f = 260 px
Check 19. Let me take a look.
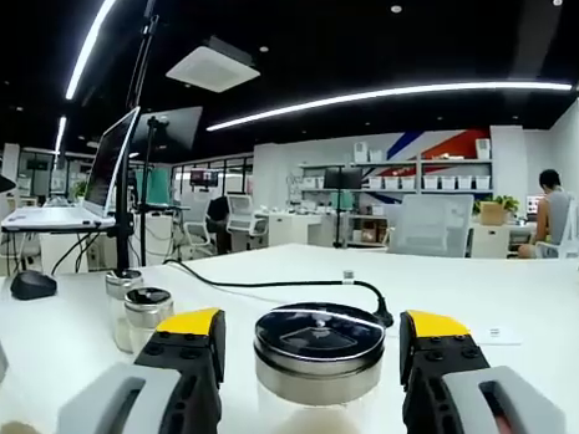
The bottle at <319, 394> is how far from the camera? Around 0.08 m
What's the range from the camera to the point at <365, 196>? Around 5.10 m
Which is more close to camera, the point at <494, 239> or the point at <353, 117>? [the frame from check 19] The point at <494, 239>
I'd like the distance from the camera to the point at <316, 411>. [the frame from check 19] Around 0.08 m
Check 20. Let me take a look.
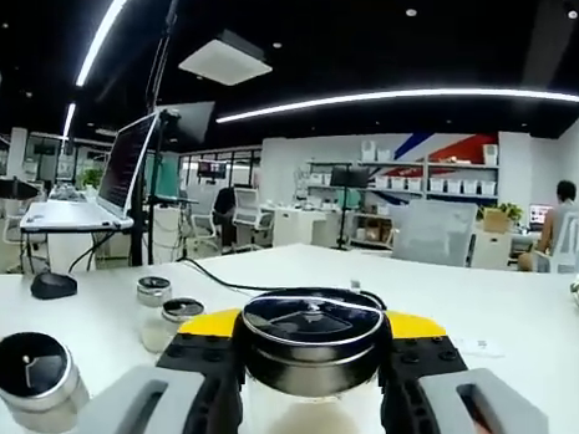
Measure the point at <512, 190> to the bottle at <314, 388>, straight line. Around 4.89 m
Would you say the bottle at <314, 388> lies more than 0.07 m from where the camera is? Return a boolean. True
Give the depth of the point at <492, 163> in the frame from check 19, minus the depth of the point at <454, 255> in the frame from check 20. 2.38 m
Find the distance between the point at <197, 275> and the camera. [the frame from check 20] Around 0.59 m
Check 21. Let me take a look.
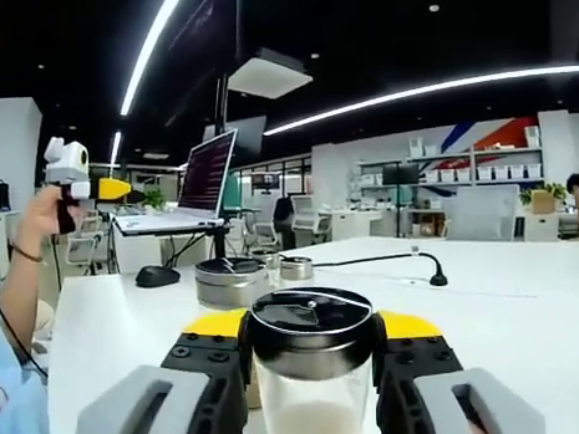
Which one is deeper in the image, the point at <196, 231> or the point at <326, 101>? The point at <326, 101>
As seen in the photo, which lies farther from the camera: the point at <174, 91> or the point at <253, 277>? The point at <174, 91>
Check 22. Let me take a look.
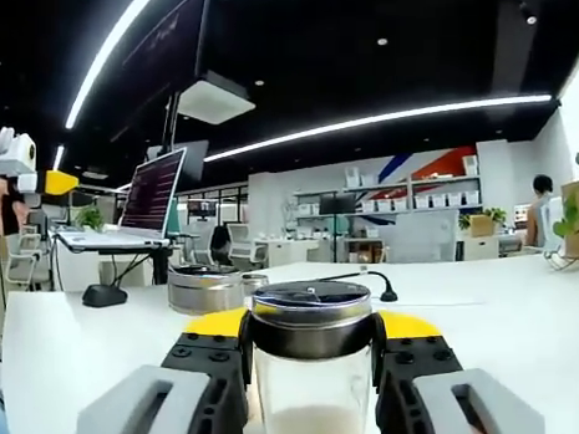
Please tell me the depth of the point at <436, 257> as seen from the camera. Around 1.26 m
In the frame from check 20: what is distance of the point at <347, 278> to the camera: Around 0.67 m
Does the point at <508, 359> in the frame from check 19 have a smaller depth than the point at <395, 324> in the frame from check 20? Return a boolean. False
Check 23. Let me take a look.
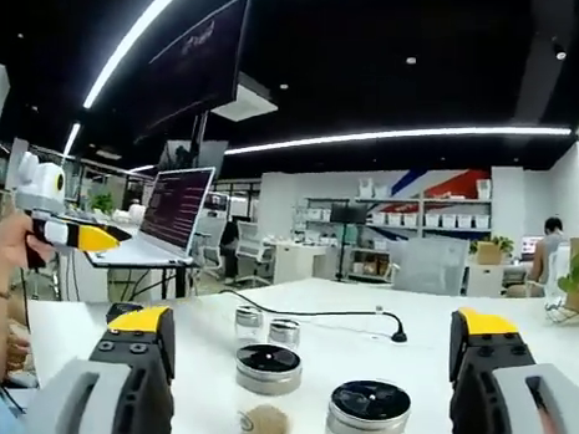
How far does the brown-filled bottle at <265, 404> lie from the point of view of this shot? Around 0.17 m
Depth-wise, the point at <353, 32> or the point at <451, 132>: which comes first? The point at <353, 32>
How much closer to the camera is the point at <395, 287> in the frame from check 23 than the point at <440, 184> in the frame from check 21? 2.88 m
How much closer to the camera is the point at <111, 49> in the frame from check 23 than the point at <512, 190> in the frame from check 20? 1.12 m
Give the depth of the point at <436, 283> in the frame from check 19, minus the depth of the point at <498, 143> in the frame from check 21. -2.98 m
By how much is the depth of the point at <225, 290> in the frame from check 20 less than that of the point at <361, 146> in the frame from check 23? 4.22 m
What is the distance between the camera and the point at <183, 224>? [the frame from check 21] Around 0.62 m
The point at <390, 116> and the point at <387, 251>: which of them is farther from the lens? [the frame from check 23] The point at <387, 251>
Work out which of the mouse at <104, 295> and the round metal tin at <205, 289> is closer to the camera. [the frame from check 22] The round metal tin
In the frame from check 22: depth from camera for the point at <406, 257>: Around 1.41 m
